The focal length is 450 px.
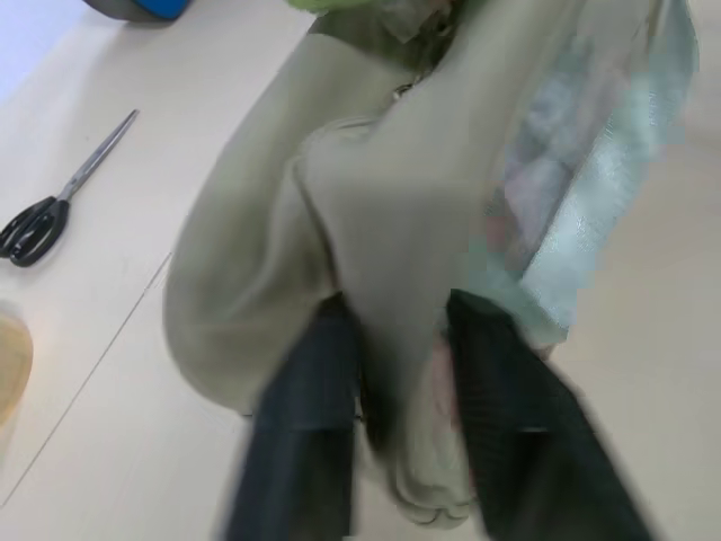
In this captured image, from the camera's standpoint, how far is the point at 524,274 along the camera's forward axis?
0.13 metres

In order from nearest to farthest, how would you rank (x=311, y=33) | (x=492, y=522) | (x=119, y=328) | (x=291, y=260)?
(x=492, y=522)
(x=291, y=260)
(x=311, y=33)
(x=119, y=328)

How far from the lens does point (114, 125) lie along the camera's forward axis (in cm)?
40.9

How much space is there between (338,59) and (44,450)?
0.957ft

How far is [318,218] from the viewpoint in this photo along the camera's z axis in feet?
0.29

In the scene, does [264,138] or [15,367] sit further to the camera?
[15,367]

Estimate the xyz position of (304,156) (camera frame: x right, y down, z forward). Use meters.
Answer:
(-0.012, -0.025, 0.096)

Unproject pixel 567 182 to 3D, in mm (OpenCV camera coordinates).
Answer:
(66, -29, 143)

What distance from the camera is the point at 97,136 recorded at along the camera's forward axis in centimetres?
41.0

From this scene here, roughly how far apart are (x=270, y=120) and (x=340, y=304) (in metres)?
0.05

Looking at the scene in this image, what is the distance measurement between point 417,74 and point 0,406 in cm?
33.8

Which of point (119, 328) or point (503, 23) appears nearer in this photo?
point (503, 23)

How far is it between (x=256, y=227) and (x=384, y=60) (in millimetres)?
55

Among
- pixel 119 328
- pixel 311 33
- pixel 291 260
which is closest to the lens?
pixel 291 260

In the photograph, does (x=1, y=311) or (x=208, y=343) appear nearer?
(x=208, y=343)

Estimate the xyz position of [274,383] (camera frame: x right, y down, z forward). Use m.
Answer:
(-0.013, 0.017, 0.068)

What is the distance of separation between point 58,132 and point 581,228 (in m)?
0.49

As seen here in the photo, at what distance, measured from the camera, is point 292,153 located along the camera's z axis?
0.335 ft

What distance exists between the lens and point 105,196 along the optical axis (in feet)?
1.19

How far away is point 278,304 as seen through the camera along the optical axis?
0.323ft

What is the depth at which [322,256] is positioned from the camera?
93mm

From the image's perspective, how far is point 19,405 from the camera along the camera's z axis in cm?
29.0

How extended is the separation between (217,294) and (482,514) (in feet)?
0.22
